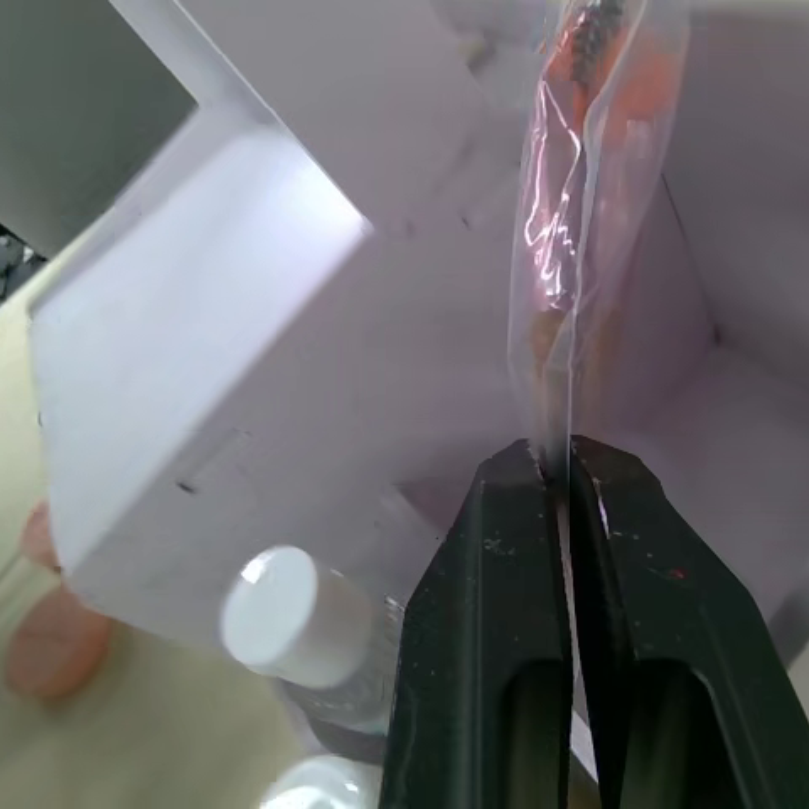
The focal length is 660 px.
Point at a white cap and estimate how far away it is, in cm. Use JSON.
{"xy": [295, 622], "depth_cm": 11.2}
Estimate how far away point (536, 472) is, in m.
0.08
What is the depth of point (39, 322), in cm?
24.2
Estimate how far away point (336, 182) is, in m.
0.13
